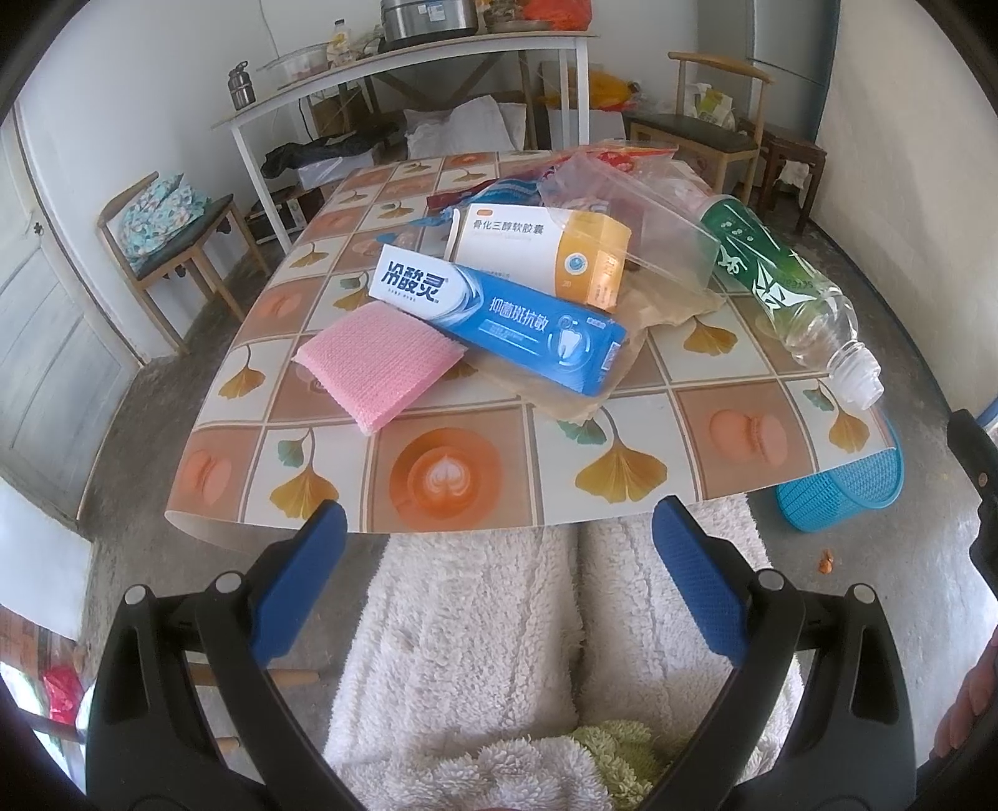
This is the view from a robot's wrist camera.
Is the blue toothpaste box near (549,336) narrow enough to go between the gripper's fingers at their full opening of 9 centimeters? Answer yes or no.
Yes
To bring the pink sponge near (379,356) to the blue toothpaste box near (549,336), is the motion to the right or to the left in the image?
Right
